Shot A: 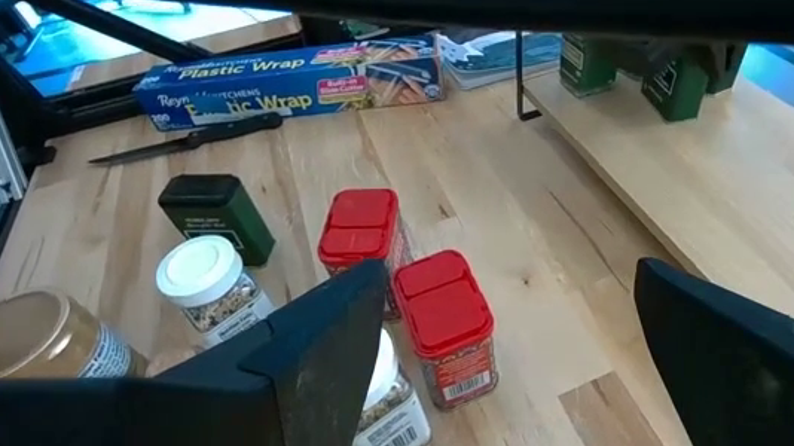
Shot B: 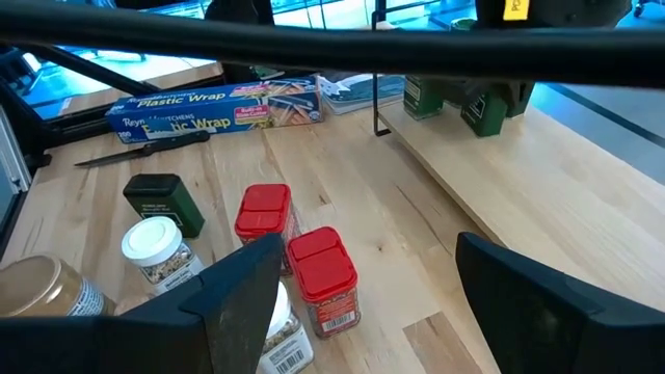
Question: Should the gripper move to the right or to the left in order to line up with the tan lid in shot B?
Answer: left

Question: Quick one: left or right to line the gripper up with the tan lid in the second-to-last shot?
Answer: left

